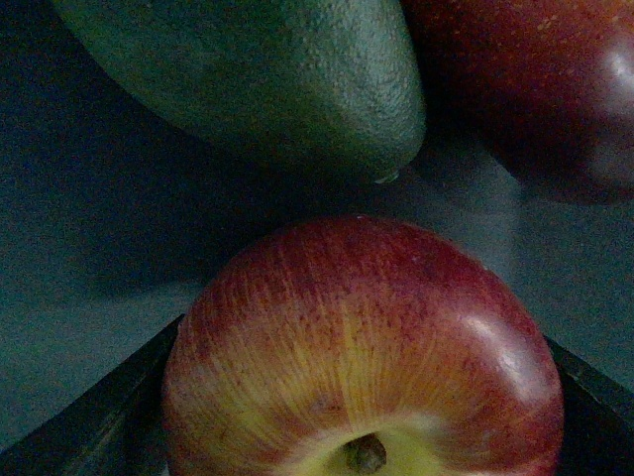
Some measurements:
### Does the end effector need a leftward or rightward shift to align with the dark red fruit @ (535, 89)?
right

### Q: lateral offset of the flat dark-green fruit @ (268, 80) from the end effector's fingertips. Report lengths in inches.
left by 0.6 in

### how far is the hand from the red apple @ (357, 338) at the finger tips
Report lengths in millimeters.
40 mm

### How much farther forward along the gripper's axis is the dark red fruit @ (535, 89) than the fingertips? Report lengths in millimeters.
5 mm

